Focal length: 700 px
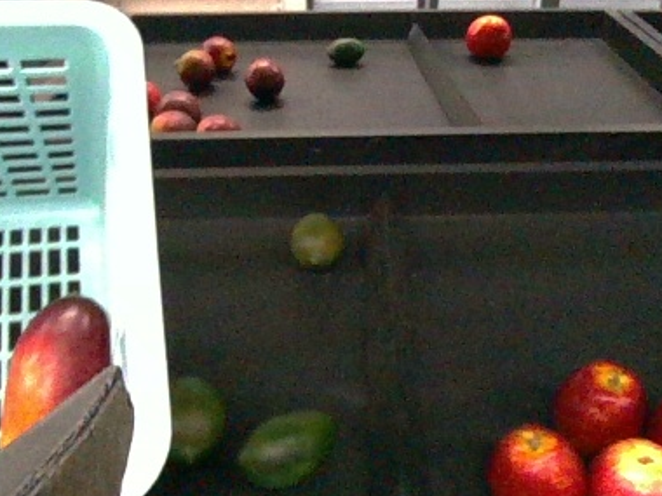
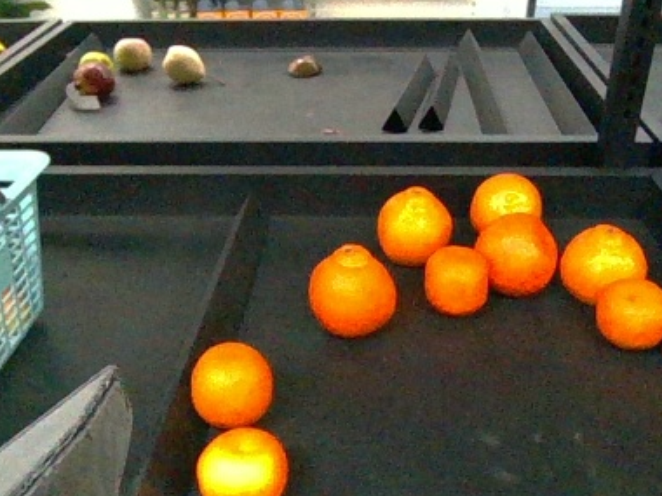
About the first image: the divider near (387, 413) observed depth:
64 cm.
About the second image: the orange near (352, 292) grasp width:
10 cm.
